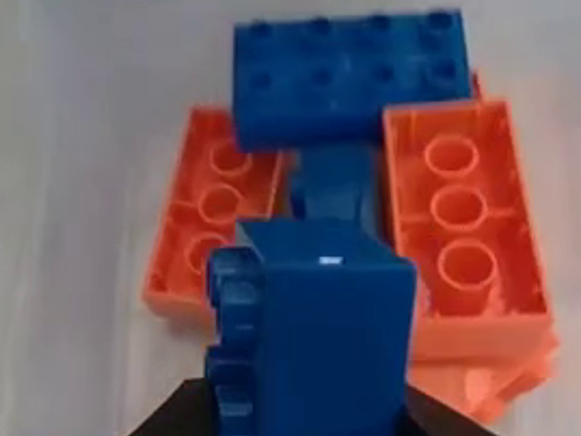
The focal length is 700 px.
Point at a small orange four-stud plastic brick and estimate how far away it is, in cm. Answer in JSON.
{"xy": [461, 216], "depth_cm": 17.2}
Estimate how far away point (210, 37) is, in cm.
25.7
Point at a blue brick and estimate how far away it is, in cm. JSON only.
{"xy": [327, 70], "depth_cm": 18.9}
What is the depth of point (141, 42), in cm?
26.0
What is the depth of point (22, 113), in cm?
25.7
